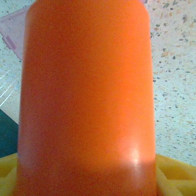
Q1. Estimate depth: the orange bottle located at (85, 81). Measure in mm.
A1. 50 millimetres

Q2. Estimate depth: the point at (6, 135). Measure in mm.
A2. 474 millimetres

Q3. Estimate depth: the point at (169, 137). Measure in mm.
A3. 187 millimetres

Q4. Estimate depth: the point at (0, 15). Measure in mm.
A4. 142 millimetres

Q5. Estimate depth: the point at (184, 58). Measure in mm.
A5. 106 millimetres

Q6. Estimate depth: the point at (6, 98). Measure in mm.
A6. 332 millimetres

